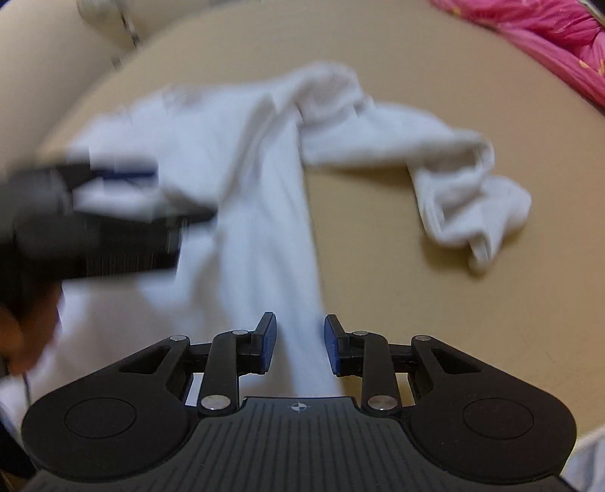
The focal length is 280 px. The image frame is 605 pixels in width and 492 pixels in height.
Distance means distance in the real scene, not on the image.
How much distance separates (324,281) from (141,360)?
0.475 feet

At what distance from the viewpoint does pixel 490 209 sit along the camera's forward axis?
18.2cm

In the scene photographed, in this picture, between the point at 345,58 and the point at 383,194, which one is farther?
the point at 345,58

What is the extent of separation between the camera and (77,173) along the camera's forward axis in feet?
0.526

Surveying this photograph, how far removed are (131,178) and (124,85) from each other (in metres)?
0.651

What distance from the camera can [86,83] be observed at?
126.0 centimetres

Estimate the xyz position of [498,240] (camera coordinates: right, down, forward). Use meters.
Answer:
(0.148, -0.010, 0.176)

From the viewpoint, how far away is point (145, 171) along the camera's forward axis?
21.0 cm

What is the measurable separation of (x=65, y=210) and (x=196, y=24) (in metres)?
1.210

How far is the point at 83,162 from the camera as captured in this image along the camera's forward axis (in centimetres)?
16.9

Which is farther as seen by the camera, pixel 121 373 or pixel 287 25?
pixel 287 25

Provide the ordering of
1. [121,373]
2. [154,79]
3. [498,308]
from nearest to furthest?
[121,373] → [498,308] → [154,79]

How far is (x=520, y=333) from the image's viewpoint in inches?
6.11

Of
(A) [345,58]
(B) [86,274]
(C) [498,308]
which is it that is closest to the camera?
(B) [86,274]

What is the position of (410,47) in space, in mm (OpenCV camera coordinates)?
(211, -398, 410)

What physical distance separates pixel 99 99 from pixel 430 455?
954 mm

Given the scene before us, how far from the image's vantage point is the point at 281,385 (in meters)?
0.148

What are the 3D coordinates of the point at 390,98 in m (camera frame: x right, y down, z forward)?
(0.116, -0.201, 0.315)

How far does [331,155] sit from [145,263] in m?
0.183

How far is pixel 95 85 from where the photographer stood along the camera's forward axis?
1.337 meters

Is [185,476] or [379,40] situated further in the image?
[379,40]

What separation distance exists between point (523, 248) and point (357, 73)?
0.332 metres

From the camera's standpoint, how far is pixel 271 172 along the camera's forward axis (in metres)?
0.238
